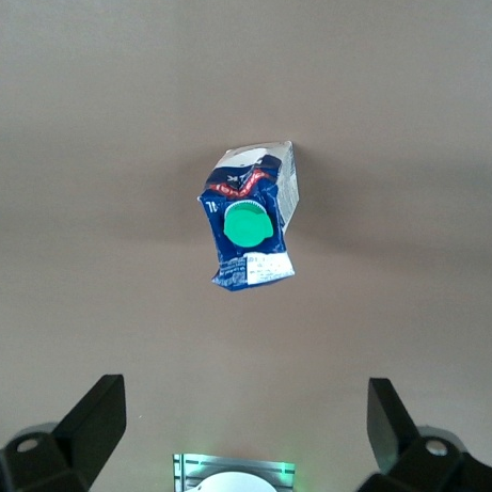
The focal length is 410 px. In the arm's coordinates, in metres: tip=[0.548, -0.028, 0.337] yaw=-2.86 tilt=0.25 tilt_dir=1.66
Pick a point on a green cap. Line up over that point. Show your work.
Green cap: pixel (248, 225)
Spot straight below the gripper: (270, 249)
Gap right in the image ≈ -0.016 m
Gap up in the image ≈ 0.019 m
Image right, in the arm's axes = (cos(yaw), sin(yaw)) = (cos(-2.86), sin(-2.86)) = (-0.961, -0.278)
Image up, in the arm's axes = (-sin(yaw), cos(yaw)) = (0.278, -0.961)
Move = gap right × image right + gap up × image up = -0.016 × (-0.961, -0.278) + 0.019 × (0.278, -0.961) = (0.021, -0.014) m
Target = tip + move = (0.548, -0.028) + (0.021, -0.014) = (0.569, -0.042) m
Distance to move = √(0.021² + (-0.014)²) = 0.025 m
Lined up to begin with (within 0.02 m)? 0.025 ≥ 0.02, so no
